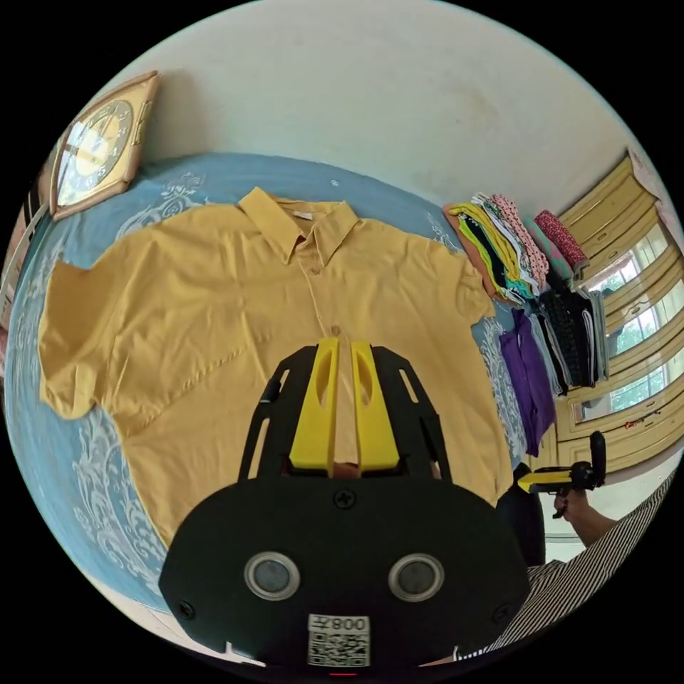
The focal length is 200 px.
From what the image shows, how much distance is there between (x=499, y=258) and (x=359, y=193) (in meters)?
0.616

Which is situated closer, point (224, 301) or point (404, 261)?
point (224, 301)

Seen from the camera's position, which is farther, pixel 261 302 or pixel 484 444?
pixel 484 444

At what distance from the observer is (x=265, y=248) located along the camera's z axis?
1.183 ft

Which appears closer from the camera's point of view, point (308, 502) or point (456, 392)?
point (308, 502)

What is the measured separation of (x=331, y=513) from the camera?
0.044 m

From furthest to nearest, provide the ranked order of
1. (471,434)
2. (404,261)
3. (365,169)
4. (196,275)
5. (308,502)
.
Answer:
(365,169) → (404,261) → (471,434) → (196,275) → (308,502)

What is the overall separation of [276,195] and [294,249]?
22.7 centimetres

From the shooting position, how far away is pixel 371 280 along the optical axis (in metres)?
0.433

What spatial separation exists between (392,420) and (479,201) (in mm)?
1080

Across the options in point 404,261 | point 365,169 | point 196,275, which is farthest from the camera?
point 365,169

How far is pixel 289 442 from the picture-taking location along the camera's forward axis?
0.219 feet

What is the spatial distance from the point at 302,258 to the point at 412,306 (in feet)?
0.890

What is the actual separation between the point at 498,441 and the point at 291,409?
642 millimetres

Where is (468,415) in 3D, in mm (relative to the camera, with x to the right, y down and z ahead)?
(313, 171, 429)

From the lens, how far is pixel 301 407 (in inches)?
3.13

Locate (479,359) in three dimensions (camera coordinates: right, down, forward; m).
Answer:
(0.407, 0.036, 0.519)

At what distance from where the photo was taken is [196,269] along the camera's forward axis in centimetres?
29.5

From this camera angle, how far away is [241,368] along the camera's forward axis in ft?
0.933

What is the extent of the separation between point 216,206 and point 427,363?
1.970 ft

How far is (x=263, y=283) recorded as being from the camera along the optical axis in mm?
339

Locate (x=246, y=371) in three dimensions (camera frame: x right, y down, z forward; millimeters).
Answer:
(-149, 37, 287)

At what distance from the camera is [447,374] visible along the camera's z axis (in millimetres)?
444
